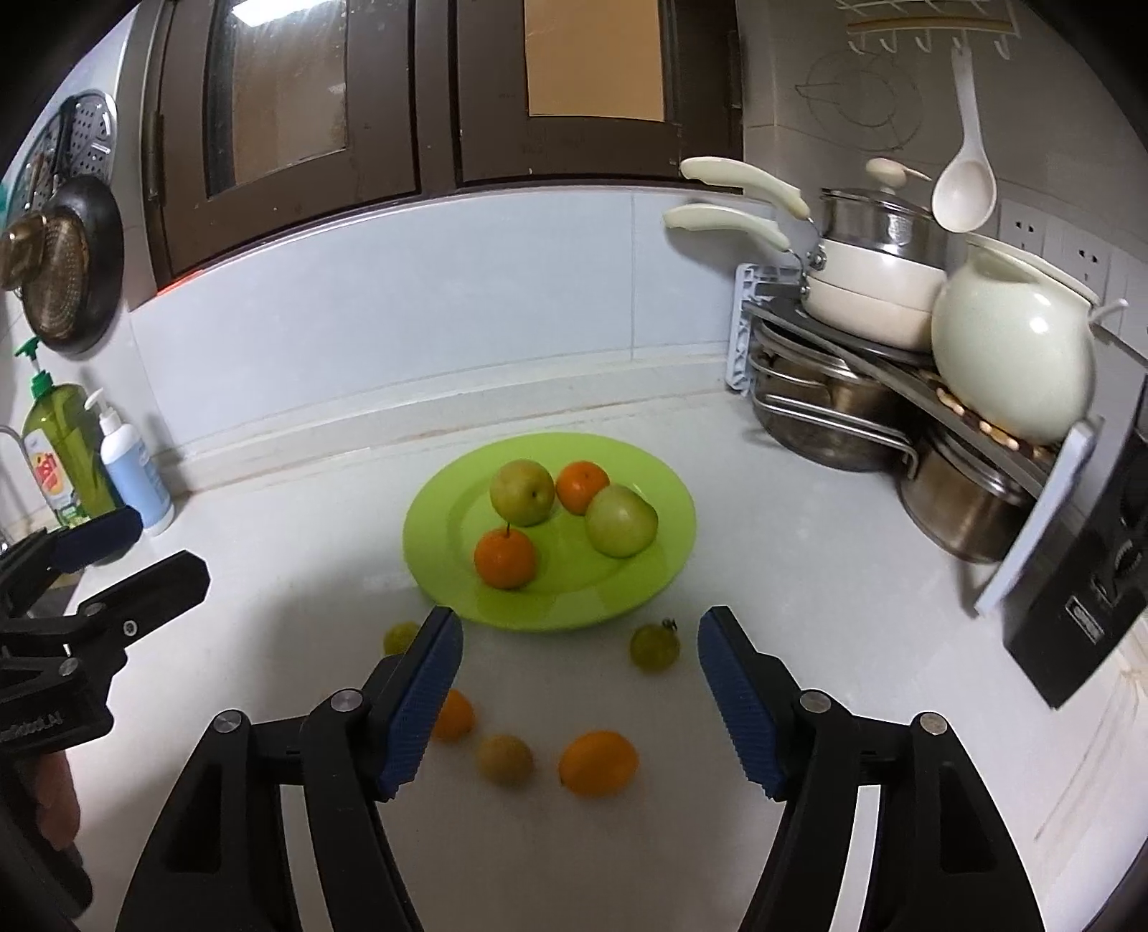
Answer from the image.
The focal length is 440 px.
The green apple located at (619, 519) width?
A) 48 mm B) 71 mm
A) 48 mm
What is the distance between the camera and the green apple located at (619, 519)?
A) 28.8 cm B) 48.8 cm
A) 28.8 cm
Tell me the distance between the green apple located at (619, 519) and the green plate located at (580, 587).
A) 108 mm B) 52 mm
B) 52 mm
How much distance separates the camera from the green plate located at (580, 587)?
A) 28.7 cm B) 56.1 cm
A) 28.7 cm
